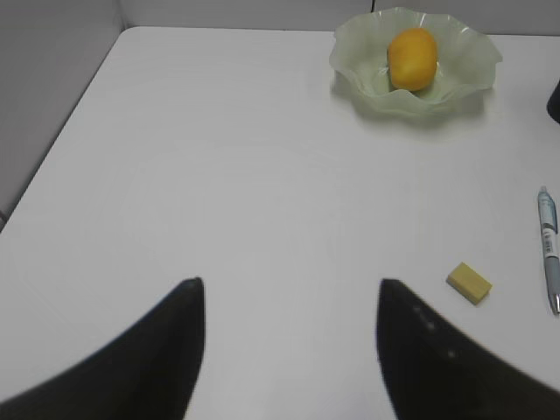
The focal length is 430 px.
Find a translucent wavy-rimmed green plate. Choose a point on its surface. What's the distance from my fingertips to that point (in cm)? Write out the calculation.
Where the fingertips would meet: pixel (289, 321), depth ≈ 12.0 cm
Translucent wavy-rimmed green plate: pixel (469, 57), depth ≈ 57.4 cm
Forward = object depth - fingertip depth = 57.4 - 12.0 = 45.4 cm
Right of the fingertips ≈ 24.7 cm
Down from the fingertips ≈ -21.7 cm
Distance = √(forward² + right² + down²) = √(45.4² + 24.7² + (-21.7)²) = 56.1 cm
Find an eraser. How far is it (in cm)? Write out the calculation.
Position in the image: (467, 282)
Edges: (461, 292), (477, 273)
Size in pixels = √((477 - 461)² + (292 - 273)²) = 25 px
Actual size ≈ 2.3 cm
Distance = focal length × actual size / size in pixels = 430 × 2.3 / 25 = 39.6 cm
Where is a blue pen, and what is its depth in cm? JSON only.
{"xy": [547, 207], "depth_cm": 43.7}
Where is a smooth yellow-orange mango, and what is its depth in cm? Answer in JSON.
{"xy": [413, 50], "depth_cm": 55.3}
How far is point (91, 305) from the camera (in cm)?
38.1
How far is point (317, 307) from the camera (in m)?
0.377
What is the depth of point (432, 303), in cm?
37.8
